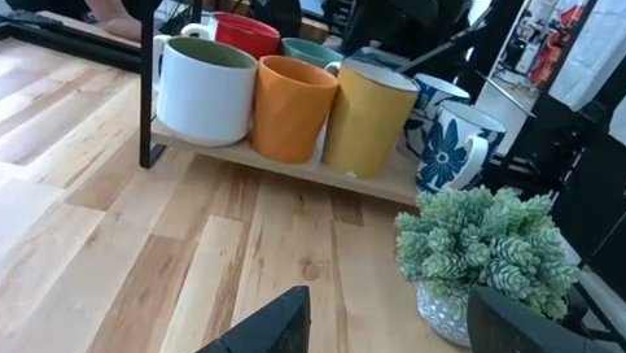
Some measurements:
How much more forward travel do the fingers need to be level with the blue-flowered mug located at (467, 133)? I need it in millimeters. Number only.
386
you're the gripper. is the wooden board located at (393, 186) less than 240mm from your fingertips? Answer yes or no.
No.
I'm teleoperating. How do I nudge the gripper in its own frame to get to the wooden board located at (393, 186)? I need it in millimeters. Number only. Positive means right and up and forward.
35, -69, 421
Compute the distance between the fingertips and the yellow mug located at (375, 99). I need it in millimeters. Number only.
373
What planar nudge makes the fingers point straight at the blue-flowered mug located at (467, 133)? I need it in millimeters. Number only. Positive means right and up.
113, 1
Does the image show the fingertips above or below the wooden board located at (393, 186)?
Below.
